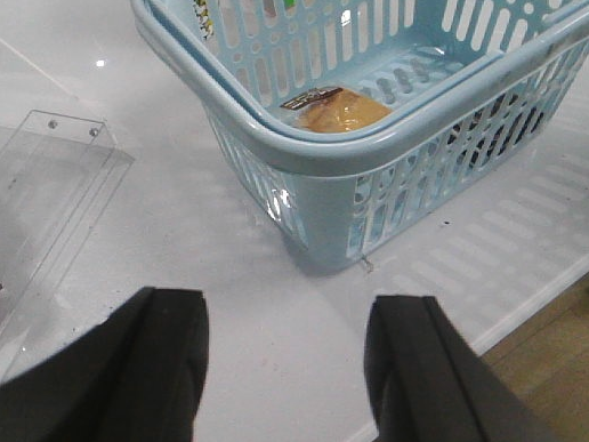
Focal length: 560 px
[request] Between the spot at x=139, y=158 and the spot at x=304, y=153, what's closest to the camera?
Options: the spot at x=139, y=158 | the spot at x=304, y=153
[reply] the spot at x=304, y=153
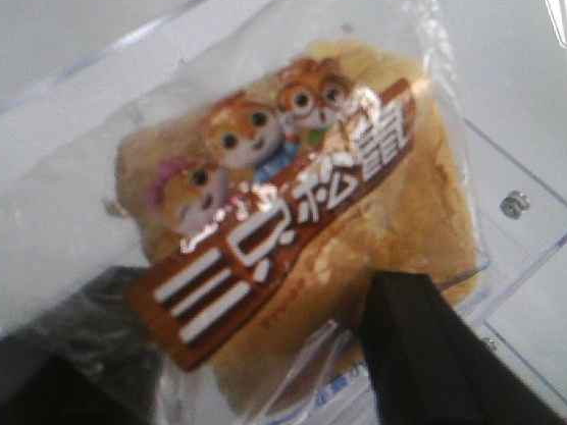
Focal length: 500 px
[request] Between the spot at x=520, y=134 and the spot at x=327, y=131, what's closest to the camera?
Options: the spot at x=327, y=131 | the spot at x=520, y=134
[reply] the spot at x=327, y=131
